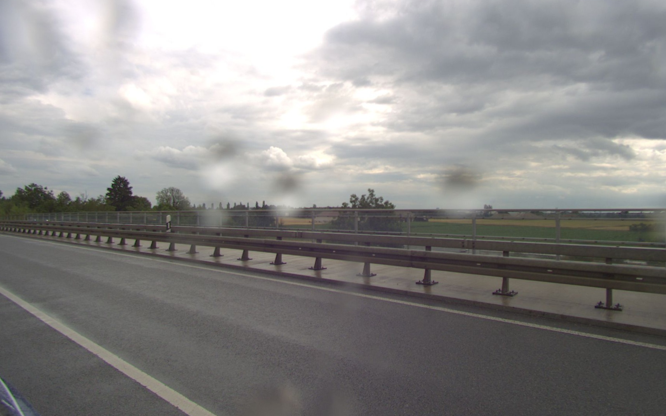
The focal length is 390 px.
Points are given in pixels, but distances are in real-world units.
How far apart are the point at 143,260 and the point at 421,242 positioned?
815 centimetres

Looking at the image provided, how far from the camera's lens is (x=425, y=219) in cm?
1057

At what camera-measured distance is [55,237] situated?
21577 millimetres

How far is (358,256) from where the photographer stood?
768 cm

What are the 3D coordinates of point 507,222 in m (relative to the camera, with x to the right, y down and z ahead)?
(4.10, 0.33, 9.32)

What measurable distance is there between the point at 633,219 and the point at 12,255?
1817 cm

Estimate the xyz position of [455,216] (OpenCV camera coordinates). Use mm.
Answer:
(3139, 213, 10084)

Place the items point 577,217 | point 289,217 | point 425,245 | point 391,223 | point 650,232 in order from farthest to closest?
point 391,223, point 289,217, point 577,217, point 650,232, point 425,245

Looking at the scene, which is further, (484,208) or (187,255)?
(187,255)

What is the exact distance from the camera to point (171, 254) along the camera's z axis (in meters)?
12.3

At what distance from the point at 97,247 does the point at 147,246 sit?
210 centimetres

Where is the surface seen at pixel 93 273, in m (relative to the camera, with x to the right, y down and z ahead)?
(-5.59, 1.50, 8.86)

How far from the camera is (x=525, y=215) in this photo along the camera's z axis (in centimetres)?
923

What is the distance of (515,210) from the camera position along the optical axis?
30.1 ft

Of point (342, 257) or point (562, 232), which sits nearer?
point (342, 257)

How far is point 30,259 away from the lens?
11.7 m

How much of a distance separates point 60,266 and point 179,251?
3.42 metres

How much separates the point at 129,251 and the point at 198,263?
4470 millimetres

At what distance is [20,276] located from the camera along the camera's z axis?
8.63 m

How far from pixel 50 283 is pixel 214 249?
4.17 meters

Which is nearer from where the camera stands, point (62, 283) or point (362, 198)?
point (62, 283)

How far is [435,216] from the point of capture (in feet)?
34.3

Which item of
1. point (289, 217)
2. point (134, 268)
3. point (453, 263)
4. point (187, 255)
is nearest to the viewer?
point (453, 263)
